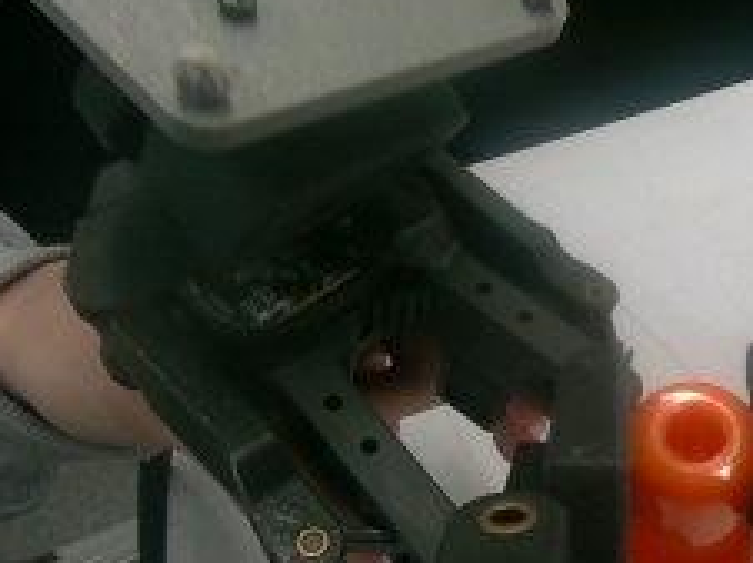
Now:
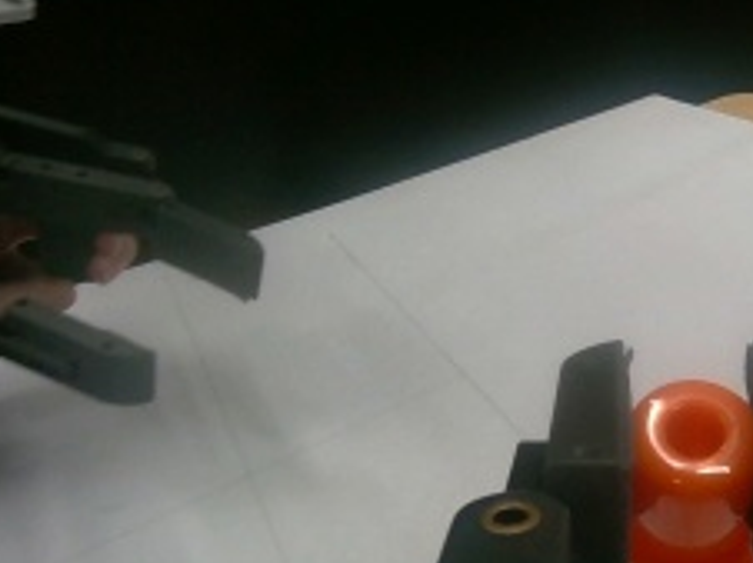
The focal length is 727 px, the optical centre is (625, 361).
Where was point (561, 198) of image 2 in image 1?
[728, 161]
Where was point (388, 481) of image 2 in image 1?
hidden
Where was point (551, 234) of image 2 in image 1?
[722, 197]
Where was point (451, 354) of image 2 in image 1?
[633, 309]
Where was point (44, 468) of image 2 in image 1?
hidden
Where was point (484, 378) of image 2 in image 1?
[669, 334]
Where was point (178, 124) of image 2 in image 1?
hidden
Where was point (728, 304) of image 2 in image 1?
out of view
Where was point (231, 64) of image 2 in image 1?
hidden
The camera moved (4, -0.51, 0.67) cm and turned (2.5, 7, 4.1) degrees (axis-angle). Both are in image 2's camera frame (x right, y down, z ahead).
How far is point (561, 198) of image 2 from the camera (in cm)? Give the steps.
Match in image 1: (728, 161)
Lens distortion: small
With the camera's turn undone = (728, 161) rotated by (-2.5, -7, -4.1) degrees = (625, 193)
Parallax in x = 625 - 561 = 64 px
Pixels from centre = 625 - 625 = 0 px
Depth = (focal length * move right - pixels from centre * move ahead) / parallax = (727 * 4 - 0 * 0.67) / 64 = (2908 - 0) / 64 = 2908 / 64 = 45.4 cm
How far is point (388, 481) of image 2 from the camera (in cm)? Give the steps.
Match in image 1: hidden, so can't triangulate
Depth by eye: about 26.6 cm
